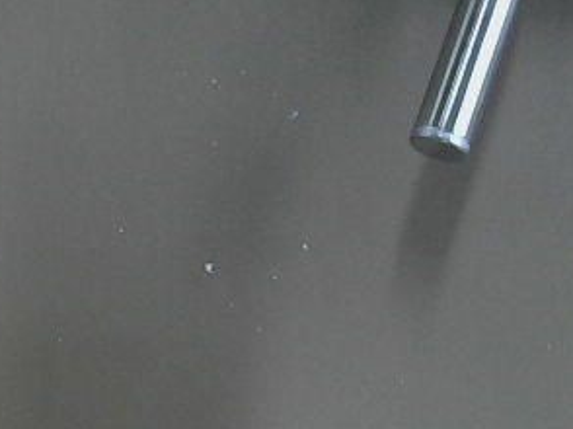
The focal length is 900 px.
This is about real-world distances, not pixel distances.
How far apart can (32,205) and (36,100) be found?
0.04 metres

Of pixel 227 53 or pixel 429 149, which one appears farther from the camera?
pixel 227 53

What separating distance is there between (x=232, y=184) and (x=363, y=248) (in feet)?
0.18

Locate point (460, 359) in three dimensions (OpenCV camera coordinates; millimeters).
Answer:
(64, 53, 330)

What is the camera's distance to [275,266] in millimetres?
338

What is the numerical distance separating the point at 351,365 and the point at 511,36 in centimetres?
13.5

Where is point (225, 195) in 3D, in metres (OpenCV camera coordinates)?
(-0.023, -0.007, 0.343)

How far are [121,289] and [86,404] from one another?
0.05 meters

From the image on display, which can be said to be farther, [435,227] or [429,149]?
[435,227]

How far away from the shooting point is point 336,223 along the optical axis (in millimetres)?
339

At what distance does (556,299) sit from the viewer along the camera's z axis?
330 millimetres

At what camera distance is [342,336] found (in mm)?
334

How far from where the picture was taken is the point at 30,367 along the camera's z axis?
0.34m

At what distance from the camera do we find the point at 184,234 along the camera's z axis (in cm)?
34.2

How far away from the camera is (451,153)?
28.8cm

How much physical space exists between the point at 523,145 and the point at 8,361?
21.0 cm

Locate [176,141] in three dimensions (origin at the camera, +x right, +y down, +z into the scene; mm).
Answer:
(-42, -28, 347)

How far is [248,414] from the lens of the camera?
33.3 centimetres

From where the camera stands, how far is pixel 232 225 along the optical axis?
0.34 meters
